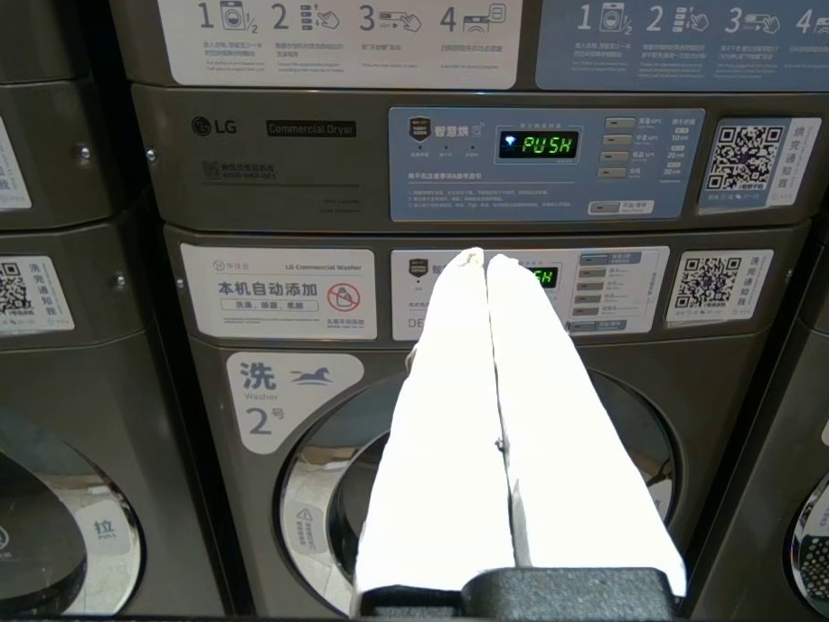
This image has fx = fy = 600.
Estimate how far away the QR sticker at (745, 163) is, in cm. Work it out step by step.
True size ≈ 6.1 cm
Opposite edges: (745, 126), (745, 190)
Apparent size = 190 - 126 = 64 px
Distance from the camera = focal length * true size / apparent size = 600 * 6.1 / 64 = 57.2 cm
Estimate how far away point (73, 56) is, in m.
0.512
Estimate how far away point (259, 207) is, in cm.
54.8
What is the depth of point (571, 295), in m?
0.613
